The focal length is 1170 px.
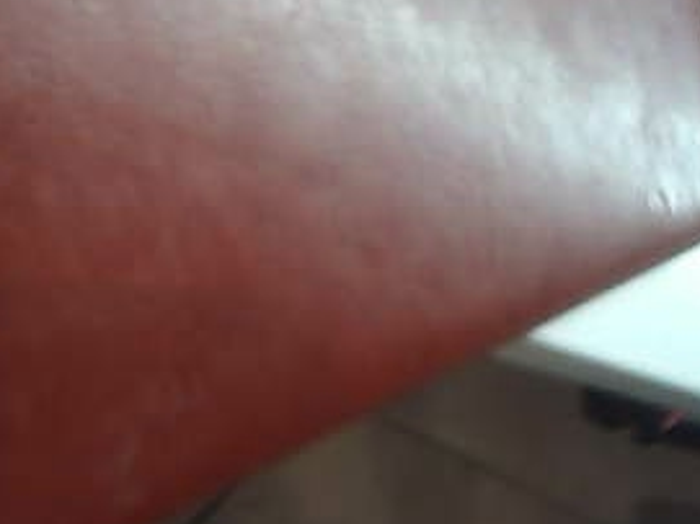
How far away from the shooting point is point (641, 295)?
0.29m

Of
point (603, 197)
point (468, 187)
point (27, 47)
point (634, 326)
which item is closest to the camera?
point (27, 47)

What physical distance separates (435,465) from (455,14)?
125.3 cm

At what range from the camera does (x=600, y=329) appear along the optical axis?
27.7 cm

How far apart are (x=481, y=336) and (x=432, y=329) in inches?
0.59

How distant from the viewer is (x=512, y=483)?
1.54 metres

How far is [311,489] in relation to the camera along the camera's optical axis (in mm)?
1268

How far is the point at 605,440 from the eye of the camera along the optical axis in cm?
169.7

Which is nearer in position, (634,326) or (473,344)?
(473,344)

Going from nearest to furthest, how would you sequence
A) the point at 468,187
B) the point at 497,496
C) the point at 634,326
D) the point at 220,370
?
the point at 220,370, the point at 468,187, the point at 634,326, the point at 497,496

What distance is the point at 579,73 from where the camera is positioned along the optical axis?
0.772ft

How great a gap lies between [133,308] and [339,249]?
0.04m

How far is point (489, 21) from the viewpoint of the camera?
213mm

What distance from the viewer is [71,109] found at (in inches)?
5.68

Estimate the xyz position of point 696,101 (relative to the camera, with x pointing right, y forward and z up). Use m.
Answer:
(0.076, 0.271, 0.036)

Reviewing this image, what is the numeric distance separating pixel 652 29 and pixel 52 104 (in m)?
0.16

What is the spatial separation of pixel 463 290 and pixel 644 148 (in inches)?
2.77

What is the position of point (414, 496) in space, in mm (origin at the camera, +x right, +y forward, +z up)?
(72, 1393, -270)

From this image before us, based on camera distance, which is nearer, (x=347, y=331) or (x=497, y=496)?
(x=347, y=331)

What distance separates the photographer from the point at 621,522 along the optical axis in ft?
5.62

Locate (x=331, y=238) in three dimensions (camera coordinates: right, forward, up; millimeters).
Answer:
(-3, 179, 4)

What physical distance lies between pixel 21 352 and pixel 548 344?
14.9 centimetres

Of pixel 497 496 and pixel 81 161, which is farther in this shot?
pixel 497 496
